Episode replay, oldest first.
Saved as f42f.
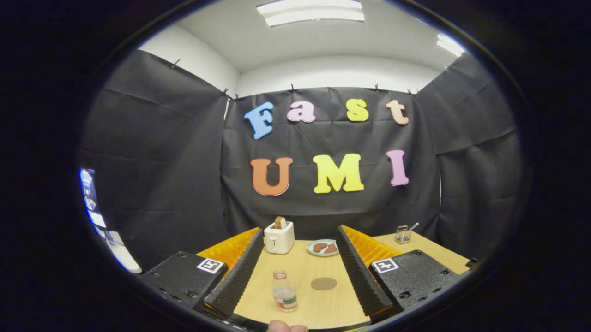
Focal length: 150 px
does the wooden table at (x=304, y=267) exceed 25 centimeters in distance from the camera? Yes
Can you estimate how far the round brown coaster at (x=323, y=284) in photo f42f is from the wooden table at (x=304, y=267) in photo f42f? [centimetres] 14.5 centimeters
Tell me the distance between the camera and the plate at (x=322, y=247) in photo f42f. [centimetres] 70.0 centimeters
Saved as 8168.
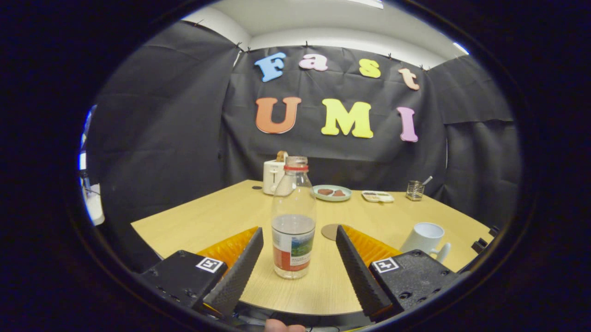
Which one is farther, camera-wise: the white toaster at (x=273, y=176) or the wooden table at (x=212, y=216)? The white toaster
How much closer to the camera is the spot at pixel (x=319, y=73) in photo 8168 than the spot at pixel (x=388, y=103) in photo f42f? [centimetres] 21.8 centimeters
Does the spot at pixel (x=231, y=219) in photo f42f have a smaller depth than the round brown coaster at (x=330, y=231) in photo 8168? No
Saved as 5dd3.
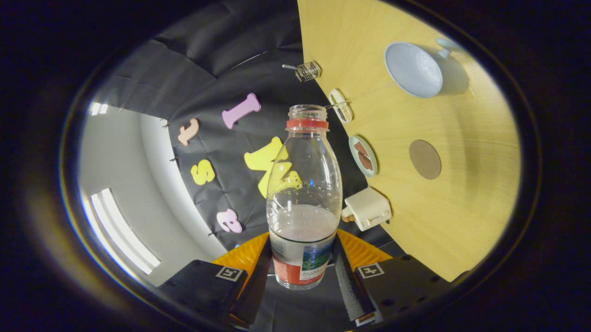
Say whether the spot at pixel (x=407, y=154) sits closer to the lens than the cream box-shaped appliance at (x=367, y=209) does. Yes
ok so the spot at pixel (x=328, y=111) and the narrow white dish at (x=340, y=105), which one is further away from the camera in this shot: The spot at pixel (x=328, y=111)
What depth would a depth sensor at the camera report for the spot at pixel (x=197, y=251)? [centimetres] 173.2 centimeters
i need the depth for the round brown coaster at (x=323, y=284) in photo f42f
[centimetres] 38.7 centimeters
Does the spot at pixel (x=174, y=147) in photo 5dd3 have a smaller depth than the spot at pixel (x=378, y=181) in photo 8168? No
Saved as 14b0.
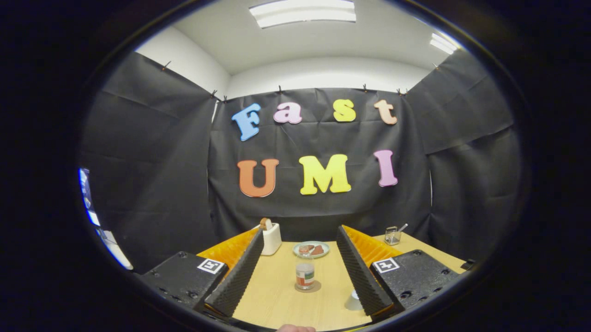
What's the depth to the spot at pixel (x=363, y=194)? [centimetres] 96.2 centimeters
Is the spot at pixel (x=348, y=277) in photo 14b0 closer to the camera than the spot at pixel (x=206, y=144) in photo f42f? Yes
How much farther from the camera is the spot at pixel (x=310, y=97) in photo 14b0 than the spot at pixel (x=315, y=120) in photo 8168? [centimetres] 33.5 centimeters
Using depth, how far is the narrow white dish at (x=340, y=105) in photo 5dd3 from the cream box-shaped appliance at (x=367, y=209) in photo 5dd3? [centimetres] 47.9 centimeters
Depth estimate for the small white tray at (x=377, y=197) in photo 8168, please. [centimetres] 60.3 centimeters
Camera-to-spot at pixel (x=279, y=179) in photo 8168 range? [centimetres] 63.5 centimeters
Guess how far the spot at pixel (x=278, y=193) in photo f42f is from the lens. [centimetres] 103.2 centimeters
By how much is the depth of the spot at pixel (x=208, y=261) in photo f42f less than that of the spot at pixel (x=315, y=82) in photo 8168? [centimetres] 86.0 centimeters
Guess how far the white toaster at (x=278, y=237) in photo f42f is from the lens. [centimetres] 67.0 centimeters
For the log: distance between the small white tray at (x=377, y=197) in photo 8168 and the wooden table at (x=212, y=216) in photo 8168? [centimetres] 64.5 centimeters
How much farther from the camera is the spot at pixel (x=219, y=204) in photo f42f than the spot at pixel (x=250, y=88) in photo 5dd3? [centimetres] 17.7 centimeters
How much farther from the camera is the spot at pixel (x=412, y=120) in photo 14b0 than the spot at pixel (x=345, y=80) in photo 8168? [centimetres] 19.3 centimeters
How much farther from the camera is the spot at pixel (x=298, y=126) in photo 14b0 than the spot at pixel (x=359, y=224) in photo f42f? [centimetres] 24.6 centimeters
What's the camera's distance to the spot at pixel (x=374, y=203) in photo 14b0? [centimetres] 94.3 centimeters
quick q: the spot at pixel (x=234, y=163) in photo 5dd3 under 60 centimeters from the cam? No
